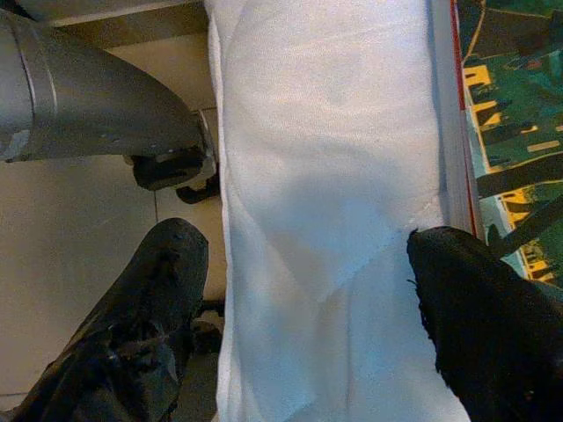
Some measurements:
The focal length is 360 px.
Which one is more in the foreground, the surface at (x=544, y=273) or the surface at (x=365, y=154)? That's the surface at (x=544, y=273).
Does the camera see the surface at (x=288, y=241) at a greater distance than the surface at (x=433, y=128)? Yes.
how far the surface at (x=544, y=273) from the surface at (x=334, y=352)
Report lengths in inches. roughly 2.8 inches
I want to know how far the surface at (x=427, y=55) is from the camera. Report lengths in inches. That's 4.7 inches.
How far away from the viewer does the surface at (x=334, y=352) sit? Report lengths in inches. About 5.1 inches from the camera.
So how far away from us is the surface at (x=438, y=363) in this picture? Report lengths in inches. Around 3.5 inches.
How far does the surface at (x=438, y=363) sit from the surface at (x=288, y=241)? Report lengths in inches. It's about 2.7 inches.
